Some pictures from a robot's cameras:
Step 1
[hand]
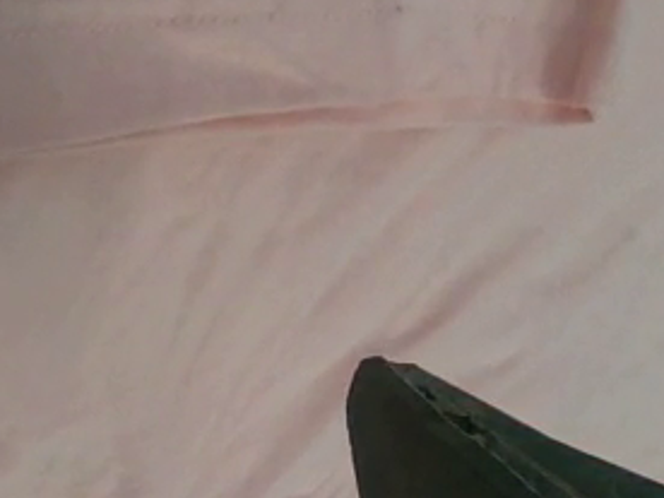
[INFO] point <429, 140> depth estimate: 25.1 cm
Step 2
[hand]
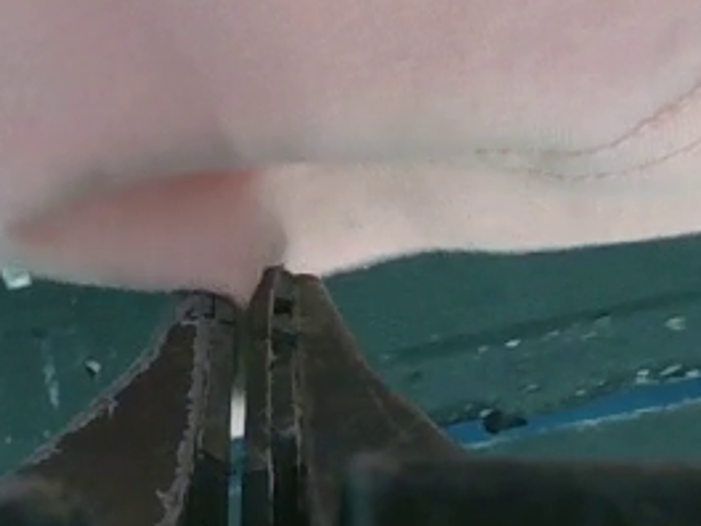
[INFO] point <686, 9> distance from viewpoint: 13.9 cm
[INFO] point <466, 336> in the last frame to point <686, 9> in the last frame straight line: 6.3 cm
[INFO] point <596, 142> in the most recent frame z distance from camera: 15.0 cm
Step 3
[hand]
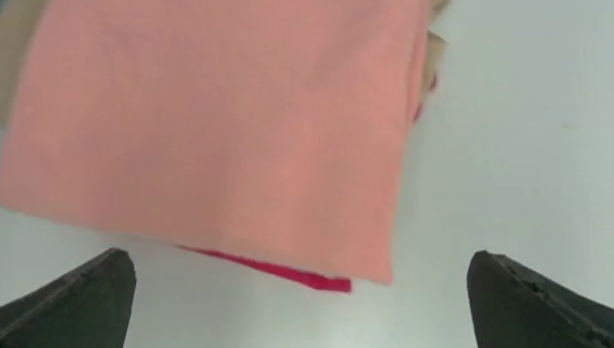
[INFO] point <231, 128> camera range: 33.8 cm
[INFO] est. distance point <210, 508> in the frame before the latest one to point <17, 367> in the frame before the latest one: 10.6 cm
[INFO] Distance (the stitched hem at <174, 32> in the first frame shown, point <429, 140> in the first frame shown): 7.5 cm
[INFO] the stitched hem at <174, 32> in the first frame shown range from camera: 20.0 cm
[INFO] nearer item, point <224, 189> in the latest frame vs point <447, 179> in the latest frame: point <224, 189> in the latest frame
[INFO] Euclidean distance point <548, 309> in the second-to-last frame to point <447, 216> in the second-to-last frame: 3.0 cm
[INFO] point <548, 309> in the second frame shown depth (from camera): 17.8 cm
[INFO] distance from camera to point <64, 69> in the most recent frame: 33.9 cm
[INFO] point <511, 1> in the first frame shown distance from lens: 24.9 cm
